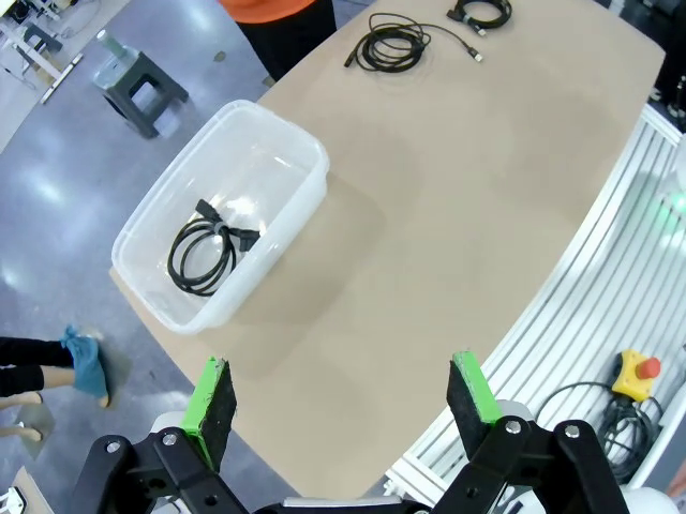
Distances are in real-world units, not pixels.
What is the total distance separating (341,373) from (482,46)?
2.166ft

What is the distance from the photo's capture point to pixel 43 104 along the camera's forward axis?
2.243 m

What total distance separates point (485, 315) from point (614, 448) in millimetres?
432

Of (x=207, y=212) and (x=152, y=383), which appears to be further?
(x=152, y=383)

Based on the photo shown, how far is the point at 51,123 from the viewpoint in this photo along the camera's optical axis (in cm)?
214.5

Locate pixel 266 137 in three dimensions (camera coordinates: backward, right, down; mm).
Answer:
(-607, -122, -209)

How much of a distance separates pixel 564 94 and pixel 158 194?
73.6 cm

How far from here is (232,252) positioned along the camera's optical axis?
58.9 centimetres

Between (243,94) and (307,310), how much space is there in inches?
64.11

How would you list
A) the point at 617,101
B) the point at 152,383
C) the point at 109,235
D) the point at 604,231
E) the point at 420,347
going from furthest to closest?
the point at 109,235, the point at 152,383, the point at 604,231, the point at 617,101, the point at 420,347

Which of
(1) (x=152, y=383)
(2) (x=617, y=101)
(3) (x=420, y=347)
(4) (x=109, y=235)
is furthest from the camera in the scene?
(4) (x=109, y=235)

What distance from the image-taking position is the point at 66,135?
2.065m

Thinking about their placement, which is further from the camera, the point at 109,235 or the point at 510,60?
the point at 109,235

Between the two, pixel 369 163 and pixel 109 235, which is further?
pixel 109 235

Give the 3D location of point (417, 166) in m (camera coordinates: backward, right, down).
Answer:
(-0.606, 0.124, -0.159)

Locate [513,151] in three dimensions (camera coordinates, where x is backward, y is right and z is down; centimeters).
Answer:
(-58.5, 28.9, -18.9)

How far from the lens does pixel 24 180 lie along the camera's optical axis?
206.5 cm

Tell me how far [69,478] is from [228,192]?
1982 millimetres

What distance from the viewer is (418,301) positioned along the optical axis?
1.823 feet

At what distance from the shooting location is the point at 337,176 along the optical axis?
626mm

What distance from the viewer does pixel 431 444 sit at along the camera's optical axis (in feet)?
2.088

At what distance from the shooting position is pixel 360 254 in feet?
1.925

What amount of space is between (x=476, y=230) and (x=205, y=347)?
0.464 m
